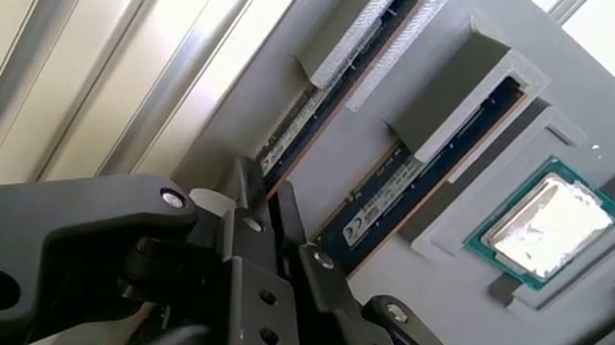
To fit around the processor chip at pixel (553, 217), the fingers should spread 4cm.
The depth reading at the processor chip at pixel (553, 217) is 16cm.
